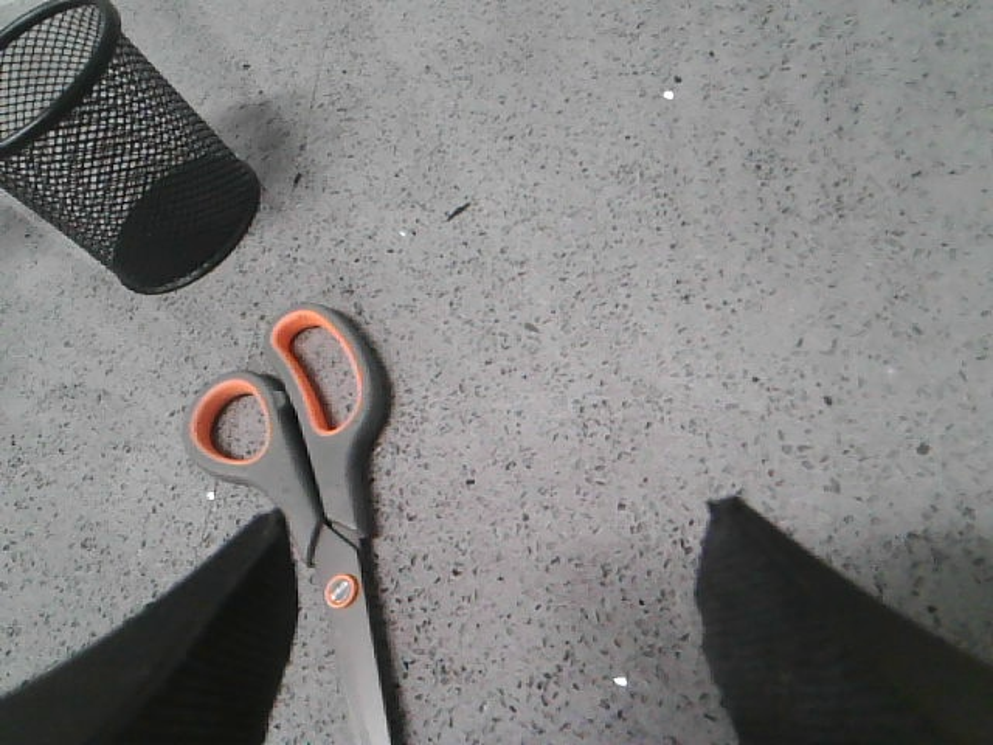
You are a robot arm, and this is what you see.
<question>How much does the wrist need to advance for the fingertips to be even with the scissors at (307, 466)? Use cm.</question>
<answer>14.6 cm</answer>
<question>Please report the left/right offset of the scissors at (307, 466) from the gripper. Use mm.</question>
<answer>left: 69 mm</answer>
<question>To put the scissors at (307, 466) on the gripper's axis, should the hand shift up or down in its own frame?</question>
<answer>down</answer>
